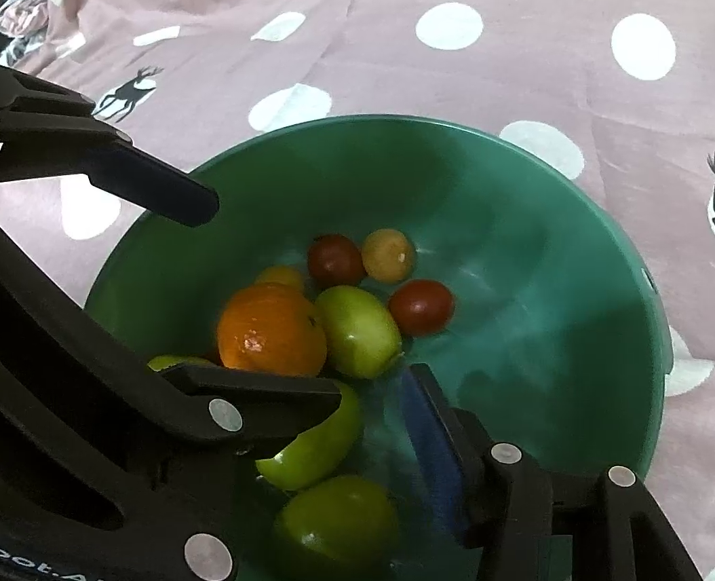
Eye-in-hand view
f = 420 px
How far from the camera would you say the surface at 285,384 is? 88 mm.
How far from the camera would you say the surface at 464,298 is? 209 mm.
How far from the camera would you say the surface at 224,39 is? 421 mm.
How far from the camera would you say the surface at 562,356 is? 171 mm.
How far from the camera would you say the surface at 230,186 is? 185 mm.
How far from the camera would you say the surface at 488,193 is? 185 mm.
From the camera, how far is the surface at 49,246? 253 mm.
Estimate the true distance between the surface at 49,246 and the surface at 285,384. 277 mm.
